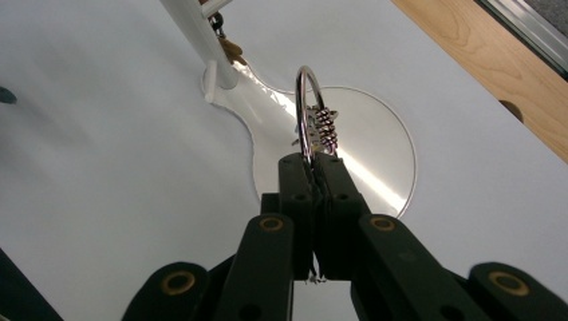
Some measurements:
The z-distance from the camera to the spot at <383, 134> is 0.308 meters.
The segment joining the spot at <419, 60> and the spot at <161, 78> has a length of 0.288 meters.
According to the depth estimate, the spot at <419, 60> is 0.318 meters from the camera.
